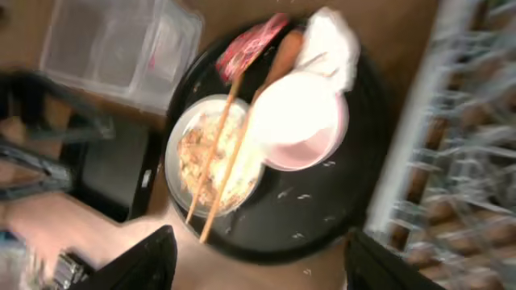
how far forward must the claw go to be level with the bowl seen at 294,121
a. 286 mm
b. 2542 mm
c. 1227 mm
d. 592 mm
a.
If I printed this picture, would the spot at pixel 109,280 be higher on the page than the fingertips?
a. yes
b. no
b.
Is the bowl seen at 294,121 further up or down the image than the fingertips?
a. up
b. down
a.
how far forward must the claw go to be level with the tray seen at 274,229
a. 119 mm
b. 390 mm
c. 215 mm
c.
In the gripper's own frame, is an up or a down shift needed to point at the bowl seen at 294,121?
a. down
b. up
a.
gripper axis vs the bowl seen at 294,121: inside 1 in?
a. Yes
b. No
b.
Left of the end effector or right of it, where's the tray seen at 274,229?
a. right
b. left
a.
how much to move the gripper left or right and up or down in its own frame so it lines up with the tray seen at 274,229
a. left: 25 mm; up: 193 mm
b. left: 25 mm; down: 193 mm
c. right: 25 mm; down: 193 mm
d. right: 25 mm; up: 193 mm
c.
